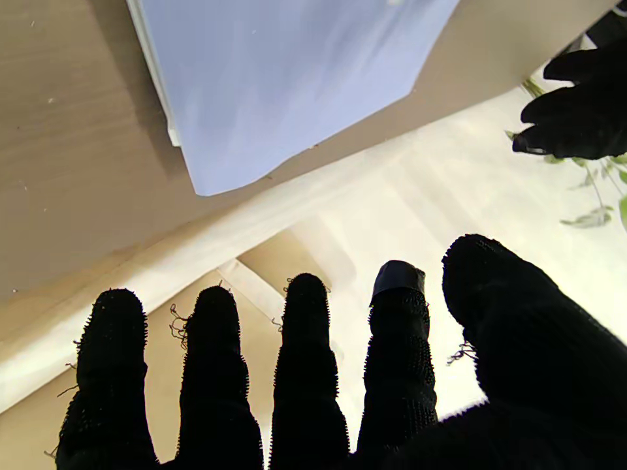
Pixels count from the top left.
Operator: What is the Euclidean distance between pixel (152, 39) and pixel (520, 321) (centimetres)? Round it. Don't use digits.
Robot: eighteen centimetres
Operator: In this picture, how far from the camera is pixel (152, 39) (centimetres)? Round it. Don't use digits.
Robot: sixteen centimetres
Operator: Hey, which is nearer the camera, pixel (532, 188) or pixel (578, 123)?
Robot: pixel (578, 123)
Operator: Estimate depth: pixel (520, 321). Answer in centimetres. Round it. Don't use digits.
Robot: seven centimetres
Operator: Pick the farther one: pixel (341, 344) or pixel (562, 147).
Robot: pixel (341, 344)
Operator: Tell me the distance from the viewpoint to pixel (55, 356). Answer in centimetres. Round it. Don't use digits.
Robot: forty-four centimetres
